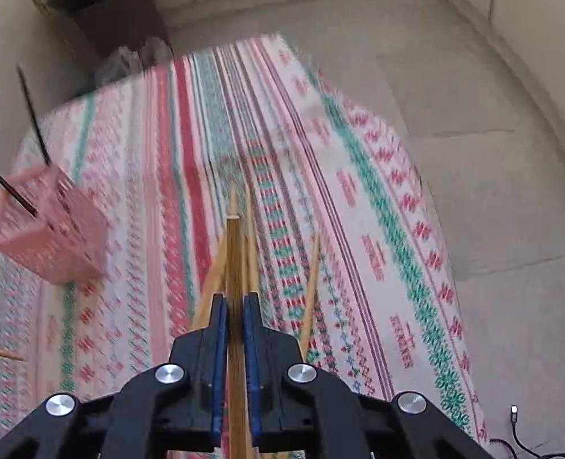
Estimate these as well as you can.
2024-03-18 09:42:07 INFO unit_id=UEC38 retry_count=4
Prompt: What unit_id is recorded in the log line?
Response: The unit_id is UEC38.

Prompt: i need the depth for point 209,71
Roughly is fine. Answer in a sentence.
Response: Measured from the camera, point 209,71 is 43 centimetres away.

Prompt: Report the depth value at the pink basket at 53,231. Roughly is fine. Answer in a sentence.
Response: From where the picture was taken, the pink basket at 53,231 is about 24 centimetres away.

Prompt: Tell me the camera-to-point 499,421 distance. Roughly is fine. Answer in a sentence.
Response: Measured from the camera, point 499,421 is 39 centimetres away.

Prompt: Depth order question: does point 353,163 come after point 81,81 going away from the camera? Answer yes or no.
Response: No

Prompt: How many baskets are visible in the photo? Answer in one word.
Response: One

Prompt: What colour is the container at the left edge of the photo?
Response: The container is pink.

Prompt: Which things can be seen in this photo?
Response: A patterned cloth, several thin wooden sticks, a basket, a black gripper and a tiled floor are in view.

